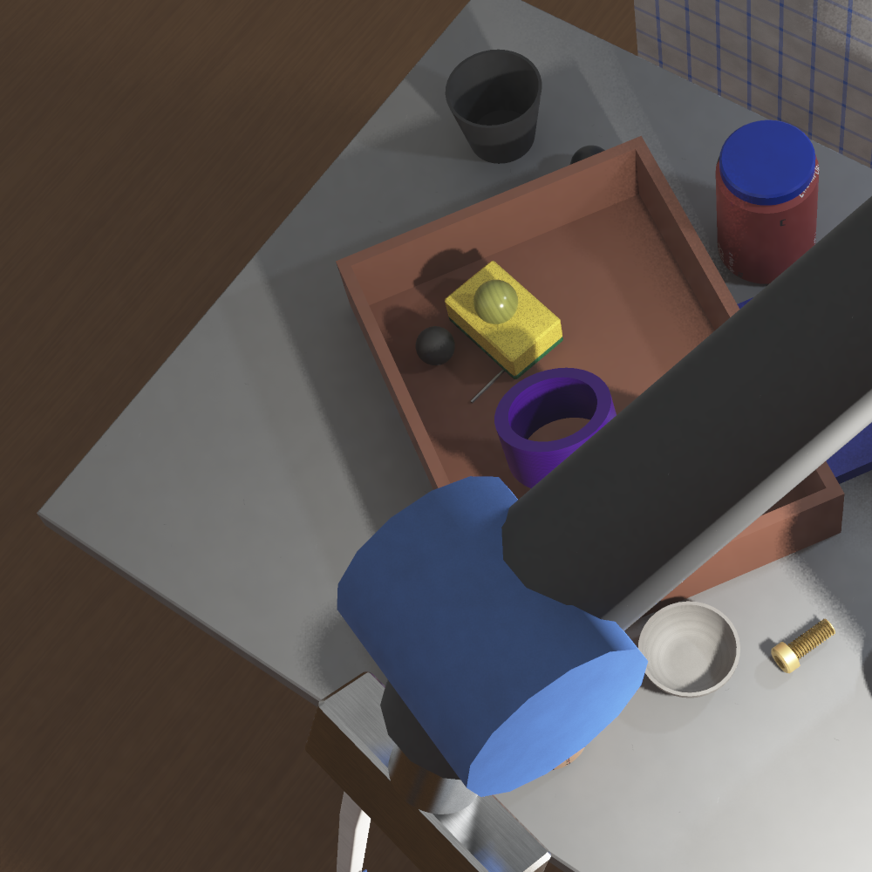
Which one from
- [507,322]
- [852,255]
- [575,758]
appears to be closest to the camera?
[852,255]

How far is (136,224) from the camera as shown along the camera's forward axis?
2.810 m

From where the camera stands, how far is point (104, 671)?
2.505m

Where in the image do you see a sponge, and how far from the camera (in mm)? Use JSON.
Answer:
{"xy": [509, 337], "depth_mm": 1824}

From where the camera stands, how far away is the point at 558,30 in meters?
2.028

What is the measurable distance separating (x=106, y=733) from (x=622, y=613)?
1.566 m

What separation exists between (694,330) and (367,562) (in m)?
0.888

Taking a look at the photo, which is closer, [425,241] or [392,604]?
[392,604]

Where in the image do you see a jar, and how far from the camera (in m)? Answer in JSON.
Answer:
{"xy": [766, 199], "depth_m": 1.742}

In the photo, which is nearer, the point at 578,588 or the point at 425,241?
the point at 578,588

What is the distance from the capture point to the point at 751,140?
5.800 feet

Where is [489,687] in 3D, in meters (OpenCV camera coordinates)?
(0.025, 0.119, 0.969)

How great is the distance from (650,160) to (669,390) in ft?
2.908

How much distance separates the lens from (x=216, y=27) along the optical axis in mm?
2953

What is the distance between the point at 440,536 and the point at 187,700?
1522 mm

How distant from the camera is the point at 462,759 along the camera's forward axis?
3.227 ft

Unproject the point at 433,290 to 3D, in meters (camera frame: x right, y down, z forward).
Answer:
(-0.002, -0.134, 1.903)

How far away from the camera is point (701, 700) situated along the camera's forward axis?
1.687m

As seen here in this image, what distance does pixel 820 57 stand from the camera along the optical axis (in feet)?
7.486
